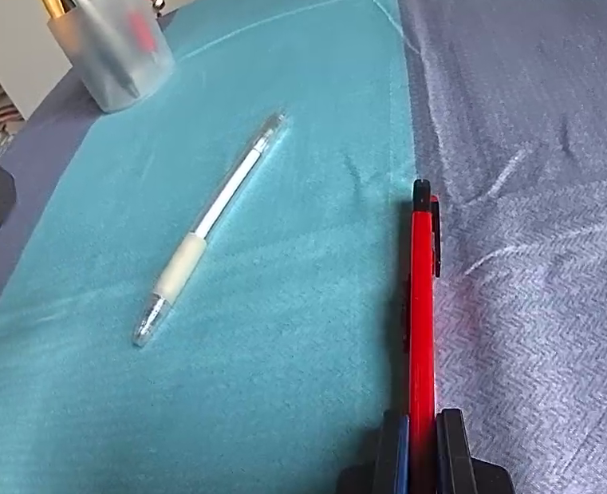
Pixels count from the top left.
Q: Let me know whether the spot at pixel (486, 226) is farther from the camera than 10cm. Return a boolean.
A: True
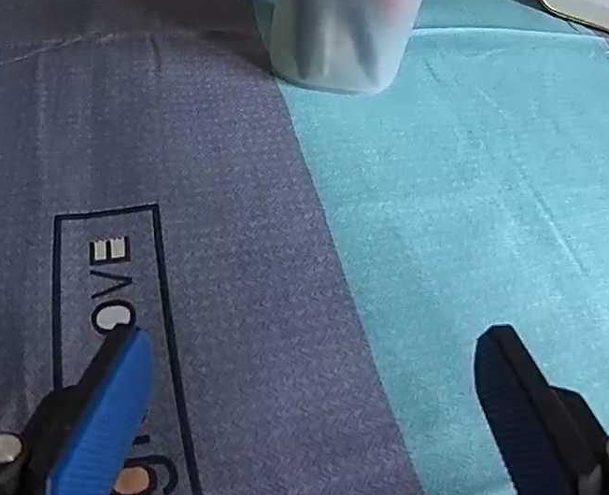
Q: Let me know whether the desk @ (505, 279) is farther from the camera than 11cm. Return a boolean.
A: True
